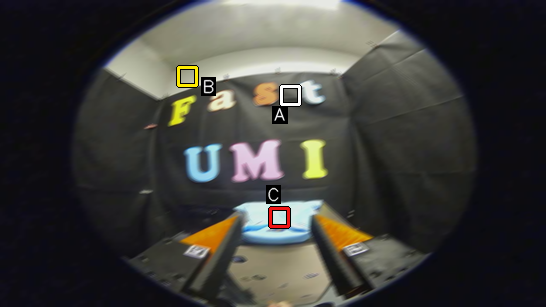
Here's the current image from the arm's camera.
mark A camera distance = 1012 mm.
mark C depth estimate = 423 mm.
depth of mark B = 1177 mm.
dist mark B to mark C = 1981 mm.
